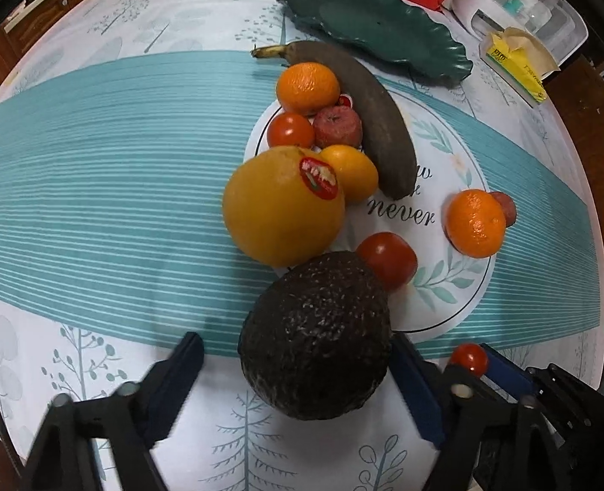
The distance between the lens and pixel x=356, y=379 is 80 millimetres.
In the depth comparison of pixel x=329, y=327 and pixel x=337, y=111, the closer one is pixel x=329, y=327.
The picture puts pixel x=160, y=208 at a depth of 132 millimetres.
From where the picture was taken, pixel x=187, y=473 is about 96 millimetres away.
Seen from the camera, pixel x=73, y=236 lies at a depth of 117 millimetres.
The distance from pixel x=73, y=236 to pixel x=146, y=362 is 91 millimetres.
